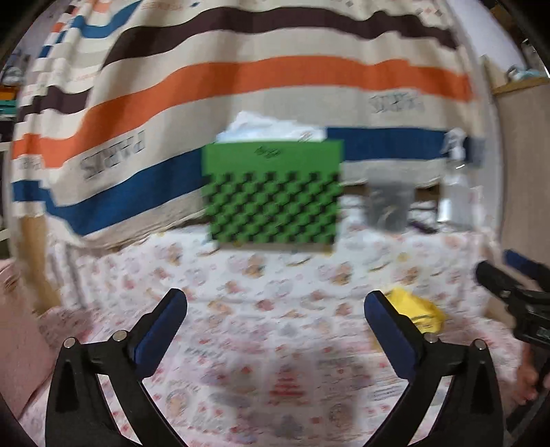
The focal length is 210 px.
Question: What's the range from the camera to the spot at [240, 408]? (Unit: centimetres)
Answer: 16.0 cm

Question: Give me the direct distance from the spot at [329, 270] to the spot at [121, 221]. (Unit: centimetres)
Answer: 34.2 cm

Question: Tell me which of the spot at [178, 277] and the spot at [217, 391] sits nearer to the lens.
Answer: The spot at [217, 391]

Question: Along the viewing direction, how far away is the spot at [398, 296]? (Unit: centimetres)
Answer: 29.0 cm

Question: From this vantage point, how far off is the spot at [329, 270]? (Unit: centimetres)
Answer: 30.1 cm

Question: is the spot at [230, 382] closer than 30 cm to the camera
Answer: Yes

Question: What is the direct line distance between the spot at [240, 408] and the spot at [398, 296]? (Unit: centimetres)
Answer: 28.3 cm

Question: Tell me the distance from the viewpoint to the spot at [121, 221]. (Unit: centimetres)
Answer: 28.2 cm

